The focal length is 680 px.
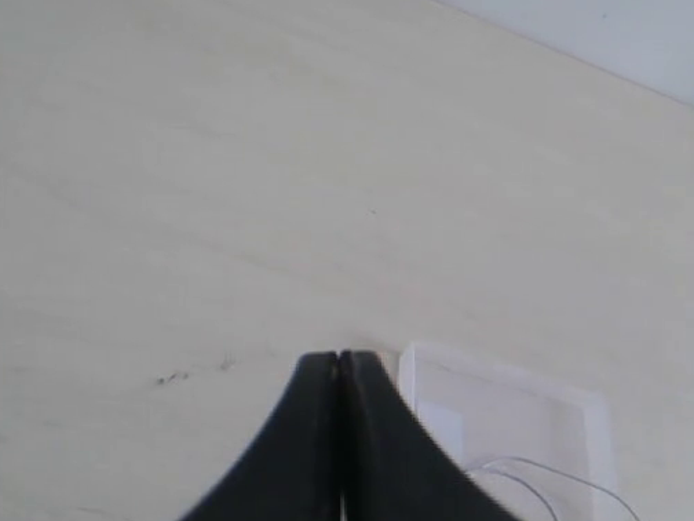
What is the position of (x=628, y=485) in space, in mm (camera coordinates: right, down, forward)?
(146, 117, 367)

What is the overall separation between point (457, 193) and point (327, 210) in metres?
0.099

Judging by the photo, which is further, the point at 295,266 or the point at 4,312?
the point at 295,266

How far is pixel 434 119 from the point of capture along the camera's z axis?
1.544 ft

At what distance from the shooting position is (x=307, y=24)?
0.474 metres

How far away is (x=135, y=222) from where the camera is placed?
1.100 feet

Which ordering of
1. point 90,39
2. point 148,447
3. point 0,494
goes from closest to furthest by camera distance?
point 0,494 → point 148,447 → point 90,39

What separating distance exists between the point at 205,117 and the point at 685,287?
0.340 metres

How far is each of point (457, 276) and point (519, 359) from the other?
0.187 ft

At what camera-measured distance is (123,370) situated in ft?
0.967

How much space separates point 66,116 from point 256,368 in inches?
6.61

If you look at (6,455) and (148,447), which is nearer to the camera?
(6,455)

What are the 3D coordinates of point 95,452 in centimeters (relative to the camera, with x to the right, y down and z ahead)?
(-10.0, 7.6, 27.4)

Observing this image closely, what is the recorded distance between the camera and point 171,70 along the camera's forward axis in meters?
0.399

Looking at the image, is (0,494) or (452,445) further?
(452,445)

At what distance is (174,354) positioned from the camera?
0.308m

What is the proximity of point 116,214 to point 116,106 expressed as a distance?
73 mm

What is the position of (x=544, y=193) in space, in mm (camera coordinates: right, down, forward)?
(137, -47, 472)

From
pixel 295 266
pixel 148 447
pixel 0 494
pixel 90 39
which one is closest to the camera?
pixel 0 494

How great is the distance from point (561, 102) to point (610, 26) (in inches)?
2.96

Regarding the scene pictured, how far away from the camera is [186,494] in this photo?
0.279 m

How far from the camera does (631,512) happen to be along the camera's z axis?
360mm

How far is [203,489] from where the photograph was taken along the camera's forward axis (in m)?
0.283
